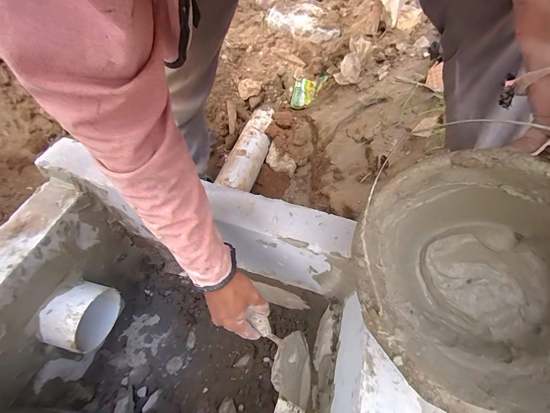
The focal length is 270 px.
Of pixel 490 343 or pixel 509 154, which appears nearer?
pixel 509 154

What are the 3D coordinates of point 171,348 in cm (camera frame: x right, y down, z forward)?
(-28.9, 39.5, 74.0)

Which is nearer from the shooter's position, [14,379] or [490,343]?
[490,343]

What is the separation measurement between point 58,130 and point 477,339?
1137mm

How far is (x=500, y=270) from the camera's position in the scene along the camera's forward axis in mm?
340

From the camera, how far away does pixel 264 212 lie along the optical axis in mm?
449

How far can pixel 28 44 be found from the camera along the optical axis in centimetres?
17.0

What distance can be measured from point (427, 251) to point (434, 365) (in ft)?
0.539

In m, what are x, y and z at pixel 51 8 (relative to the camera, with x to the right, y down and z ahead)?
(-0.137, -0.121, 0.162)

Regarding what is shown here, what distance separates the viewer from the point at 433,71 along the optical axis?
654 mm

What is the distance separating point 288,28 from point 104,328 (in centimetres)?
120.4

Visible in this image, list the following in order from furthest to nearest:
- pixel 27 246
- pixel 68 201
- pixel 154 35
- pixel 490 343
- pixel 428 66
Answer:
pixel 428 66 → pixel 68 201 → pixel 27 246 → pixel 490 343 → pixel 154 35

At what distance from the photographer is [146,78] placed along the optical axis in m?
0.221

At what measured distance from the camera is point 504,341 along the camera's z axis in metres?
0.317

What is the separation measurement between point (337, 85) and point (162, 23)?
2.598 feet

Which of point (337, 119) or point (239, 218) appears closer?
point (239, 218)

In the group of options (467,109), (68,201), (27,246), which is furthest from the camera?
(68,201)

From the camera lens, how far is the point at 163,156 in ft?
0.886

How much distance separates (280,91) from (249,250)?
74.2 cm

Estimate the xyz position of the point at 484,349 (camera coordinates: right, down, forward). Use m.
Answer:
(0.241, 0.165, 0.306)

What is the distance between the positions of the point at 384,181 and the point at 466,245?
37.1 centimetres

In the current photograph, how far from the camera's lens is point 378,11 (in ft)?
2.827

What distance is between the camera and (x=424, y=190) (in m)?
0.309
